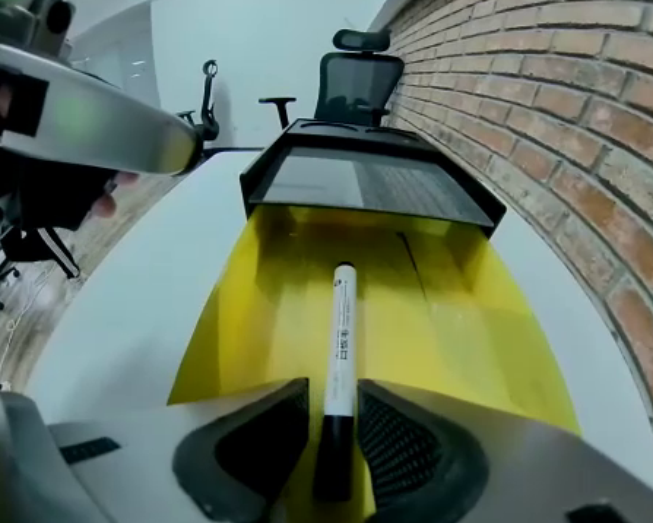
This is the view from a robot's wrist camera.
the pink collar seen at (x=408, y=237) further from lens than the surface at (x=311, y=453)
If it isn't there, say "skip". skip
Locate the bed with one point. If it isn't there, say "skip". skip
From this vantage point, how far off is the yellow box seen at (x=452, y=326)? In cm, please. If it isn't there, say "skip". Approx. 14.7 centimeters
